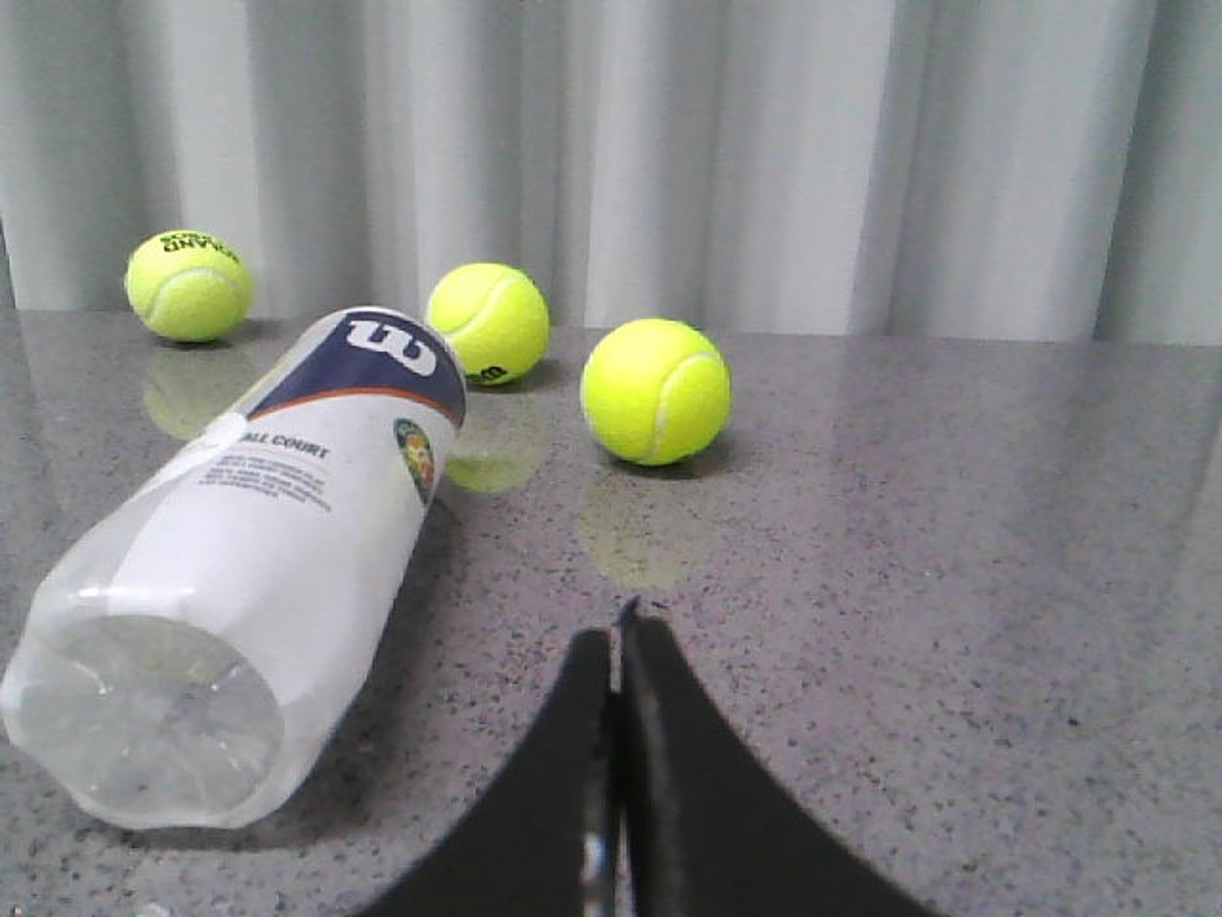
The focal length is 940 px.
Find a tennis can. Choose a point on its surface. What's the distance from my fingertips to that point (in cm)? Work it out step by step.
Where the fingertips would meet: pixel (629, 694), depth ≈ 11.7 cm
Tennis can: pixel (258, 575), depth ≈ 20.5 cm
Forward = object depth − fingertip depth = 20.5 − 11.7 = 8.8 cm
Right of the fingertips ≈ -7.8 cm
Down from the fingertips ≈ -0.2 cm
Total distance = √(forward² + right² + down²) = √(8.8² + (-7.8)² + (-0.2)²) = 11.8 cm
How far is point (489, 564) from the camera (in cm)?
33.9
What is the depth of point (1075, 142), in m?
0.62
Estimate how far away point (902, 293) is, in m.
0.69
